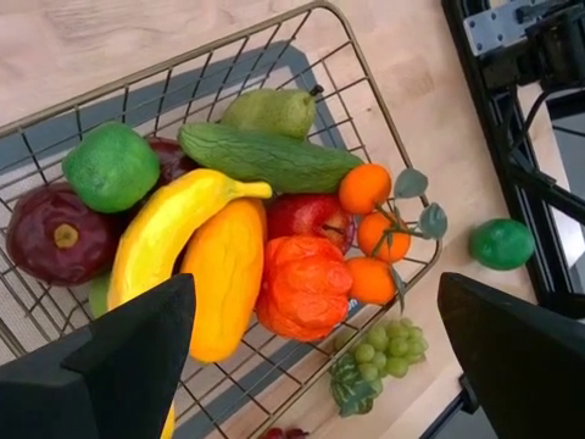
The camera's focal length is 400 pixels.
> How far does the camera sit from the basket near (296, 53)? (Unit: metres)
0.411 metres
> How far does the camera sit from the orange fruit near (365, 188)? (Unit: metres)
0.308 metres
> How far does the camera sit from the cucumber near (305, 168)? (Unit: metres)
0.298 metres
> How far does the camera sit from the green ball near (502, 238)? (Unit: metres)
0.495 metres
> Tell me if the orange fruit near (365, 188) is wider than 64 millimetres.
No
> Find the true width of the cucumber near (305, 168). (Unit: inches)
1.4 inches
